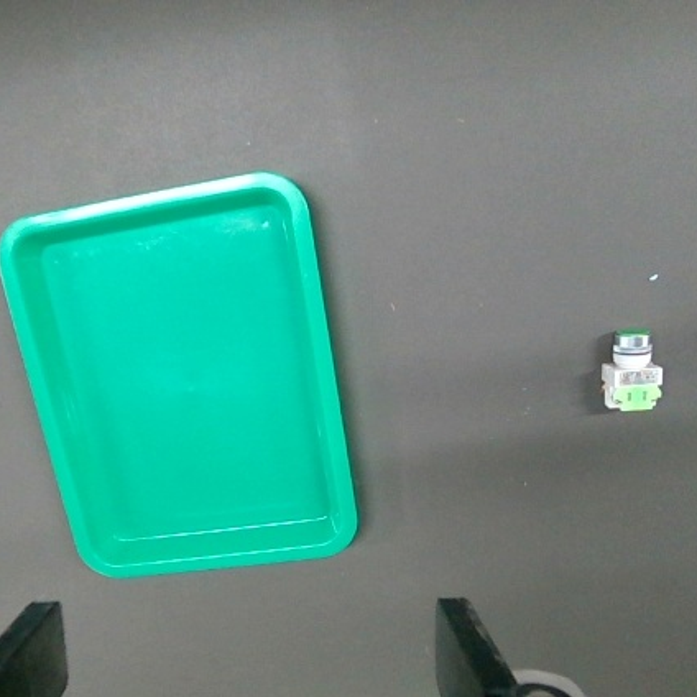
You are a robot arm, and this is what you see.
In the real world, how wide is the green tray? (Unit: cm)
26.2
